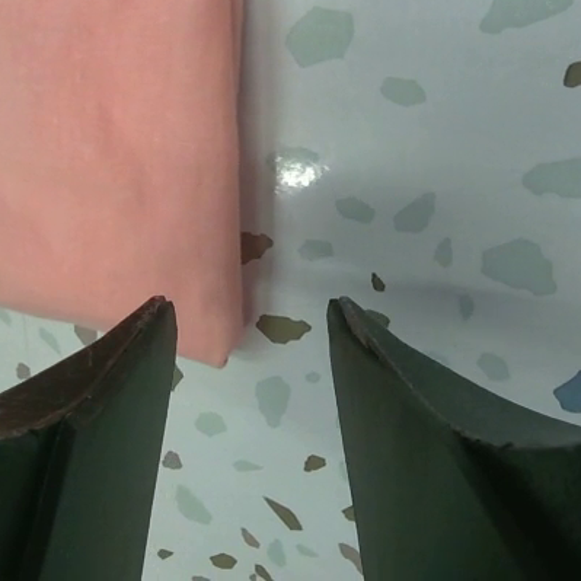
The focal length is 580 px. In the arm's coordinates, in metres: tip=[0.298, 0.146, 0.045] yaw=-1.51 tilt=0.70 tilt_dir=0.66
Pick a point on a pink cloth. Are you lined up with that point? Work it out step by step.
Pink cloth: pixel (8, 56)
Spot straight below the gripper: (300, 265)
Gap right in the image: about -0.098 m
Gap up in the image: about 0.063 m
Image right, in the arm's axes = (cos(yaw), sin(yaw)) = (cos(-1.51), sin(-1.51)) = (0.061, -0.998)
Image up, in the arm's axes = (-sin(yaw), cos(yaw)) = (0.998, 0.061)
Move = gap right * image right + gap up * image up = -0.098 * (0.061, -0.998) + 0.063 * (0.998, 0.061) = (0.057, 0.102) m
New position = tip + move = (0.298, 0.146) + (0.057, 0.102) = (0.355, 0.248) m
Distance to move = sqrt(0.057^2 + 0.102^2) = 0.117 m
Lined up (within 0.02 m)? 0.117 >= 0.02, so no
